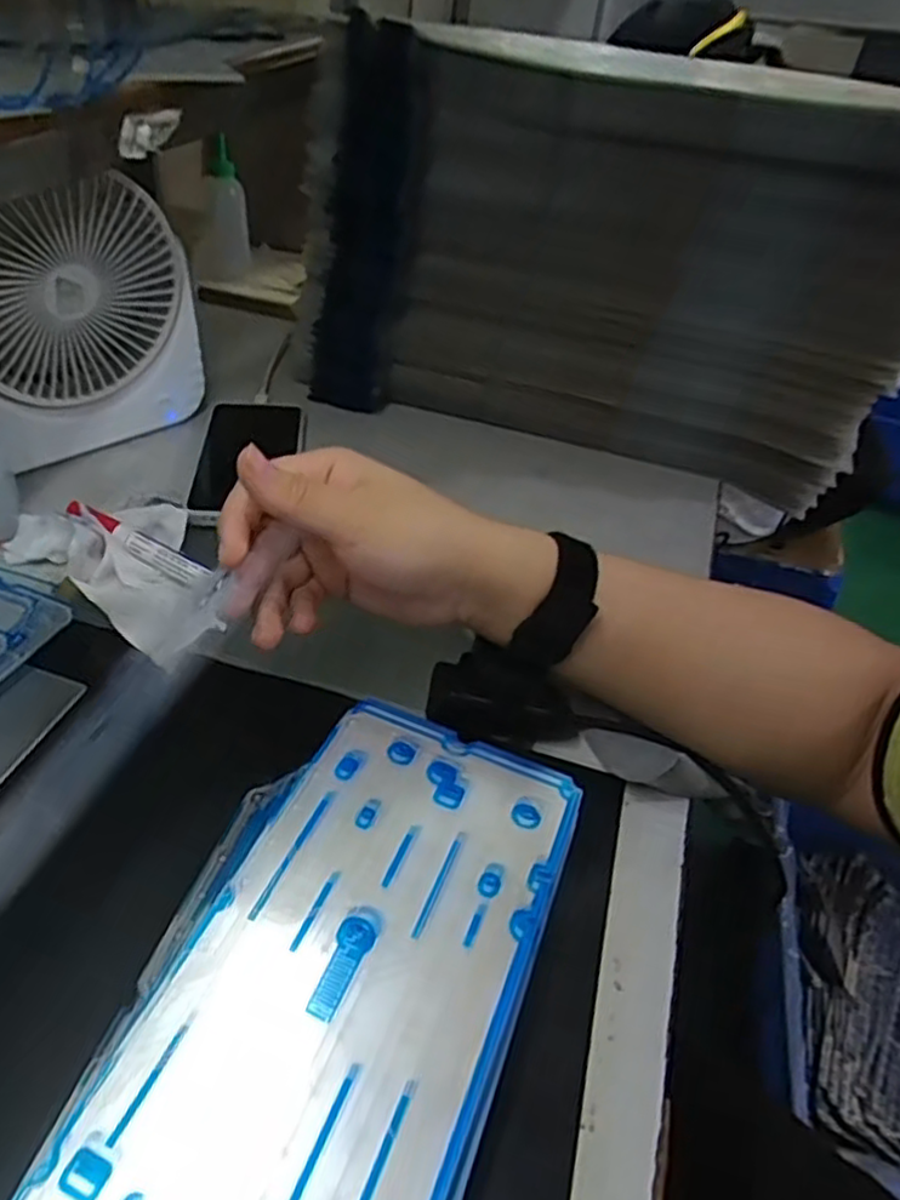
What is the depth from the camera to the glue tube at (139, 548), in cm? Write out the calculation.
Edge pixels: (68, 504), (200, 580)
True size parallel to the image plane ≈ 9.5 cm
Size in the image = √((200 − 68)² + (580 − 504)²) = 152 px
Focal length ≈ 790 px
Depth = focal length × true size / size in the image = 790 × 9.5 / 152 = 49.4 cm
